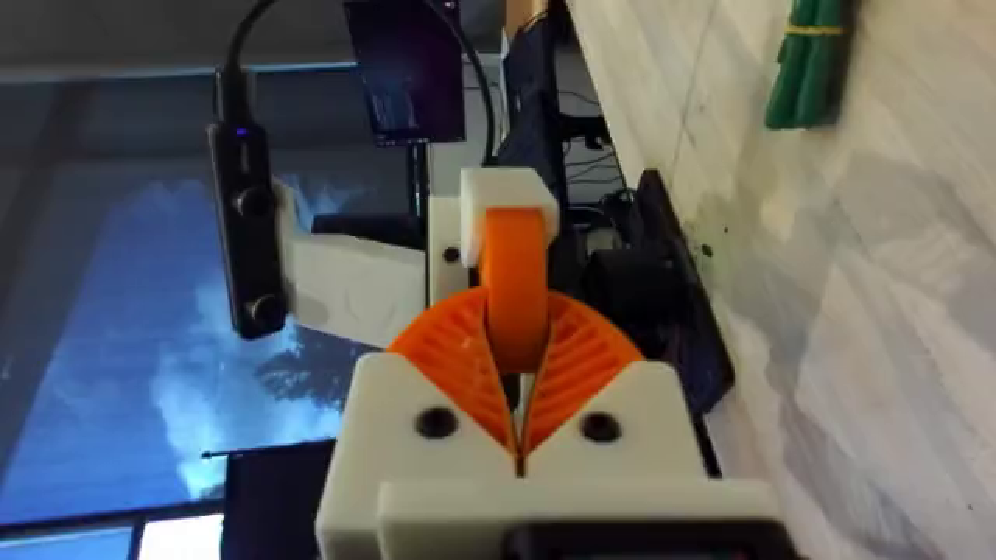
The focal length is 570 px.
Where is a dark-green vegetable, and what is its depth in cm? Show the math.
Location: (810, 63)
Opposite edges: (777, 58), (846, 71)
Size in the image = sqrt((846 - 777)^2 + (71 - 58)^2) = 70 px
Real size ≈ 3.1 cm
Depth = focal length * real size / size in the image = 570 * 3.1 / 70 = 25.2 cm
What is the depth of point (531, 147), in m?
0.836
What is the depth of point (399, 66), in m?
1.869
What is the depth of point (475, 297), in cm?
18.1
